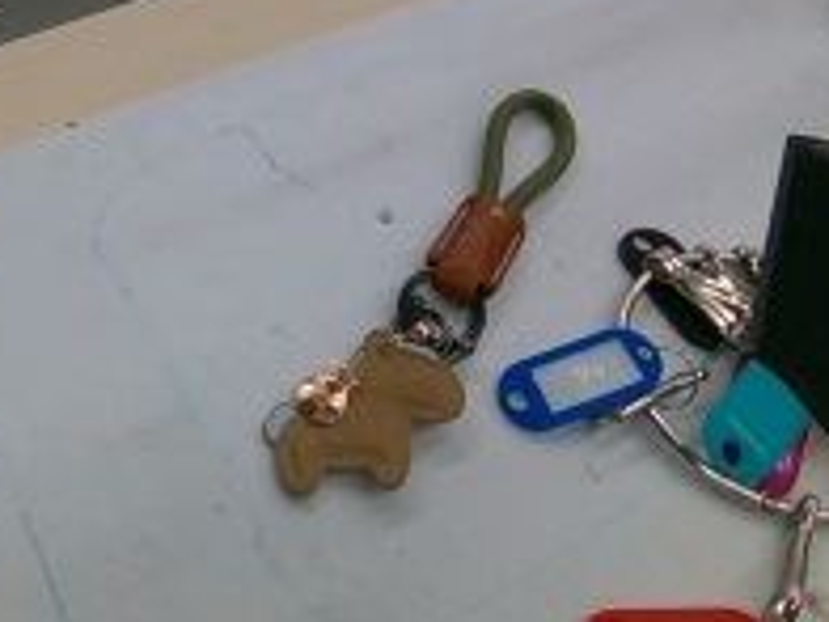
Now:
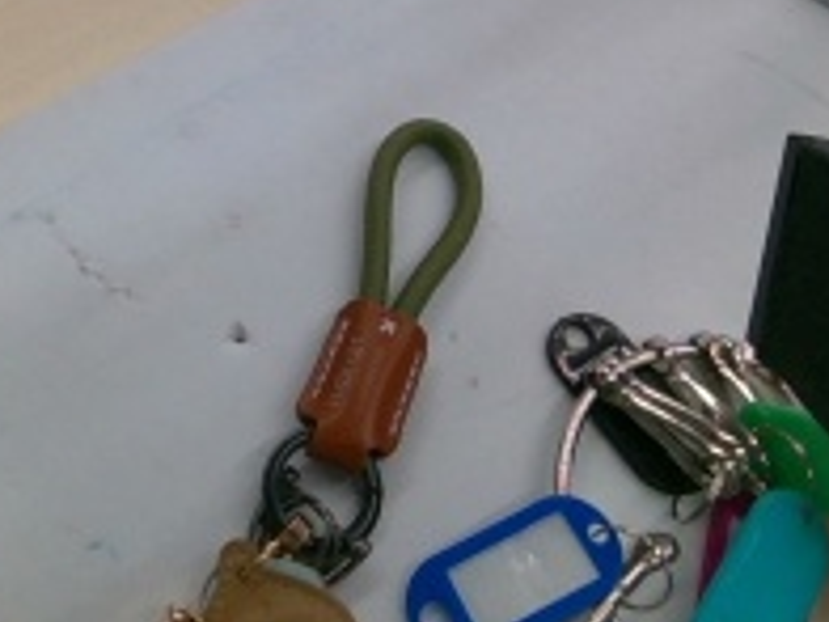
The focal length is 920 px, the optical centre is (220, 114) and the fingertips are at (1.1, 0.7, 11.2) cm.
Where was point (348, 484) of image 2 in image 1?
[461, 312]
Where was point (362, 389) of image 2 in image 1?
[475, 245]
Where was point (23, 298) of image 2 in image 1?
[229, 179]
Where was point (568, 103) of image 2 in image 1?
[651, 93]
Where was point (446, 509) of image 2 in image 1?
[532, 337]
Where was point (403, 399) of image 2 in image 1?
[505, 260]
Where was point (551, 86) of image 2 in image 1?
[638, 80]
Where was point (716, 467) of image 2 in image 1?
[743, 327]
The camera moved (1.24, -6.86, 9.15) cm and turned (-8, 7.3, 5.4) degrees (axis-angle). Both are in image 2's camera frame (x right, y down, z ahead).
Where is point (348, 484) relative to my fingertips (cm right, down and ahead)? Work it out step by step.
Same point in image 1: (461, 312)
Lens distortion: small
With the camera's turn undone = (461, 312) rotated by (8, -7.3, -5.4) degrees = (347, 160)
Shift in y = 160 - 484 = -324 px
Pixels from centre = 160 - 114 = 46 px
Depth = (focal length * move down - pixels from centre * move ahead) / shift = (920 * (-6.86) - 46 * 9.15) / (-324) = (-6311.2 - 420.9) / (-324) = -6732.1 / (-324) = 20.8 cm
Right of the camera = (x - centre x) * depth / focal length = (348 - 220) * 20.8 / 920 = 2.9 cm
Down from the camera = (y - centre y) * depth / focal length = (484 - 114) * 20.8 / 920 = 8.4 cm
From the fingertips = (right, down, depth) - fingertips = (2.9, 8.4, 20.8) - (1.1, 0.7, 11.2) = (1.8, 7.7, 9.6) cm
Would the fingertips close on that exact spot? no
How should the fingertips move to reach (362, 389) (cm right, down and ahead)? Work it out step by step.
Same point in image 1: (475, 245)
Lens distortion: small
With the camera's turn undone = (475, 245) rotated by (8, -7.3, -5.4) degrees = (356, 96)
Shift in y = 96 - 389 = -293 px
Pixels from centre = 96 - 114 = -18 px
Depth = (focal length * move down - pixels from centre * move ahead) / shift = (920 * (-6.86) - (-18) * 9.15) / (-293) = (-6311.2 - (-164.7)) / (-293) = -6146.5 / (-293) = 21.0 cm
Right of the camera = (x - centre x) * depth / focal length = (362 - 220) * 21.0 / 920 = 3.2 cm
Down from the camera = (y - centre y) * depth / focal length = (389 - 114) * 21.0 / 920 = 6.3 cm
From the fingertips = (right, down, depth) - fingertips = (3.2, 6.3, 21.0) - (1.1, 0.7, 11.2) = (2.1, 5.6, 9.8) cm
Would the fingertips close on that exact spot? no
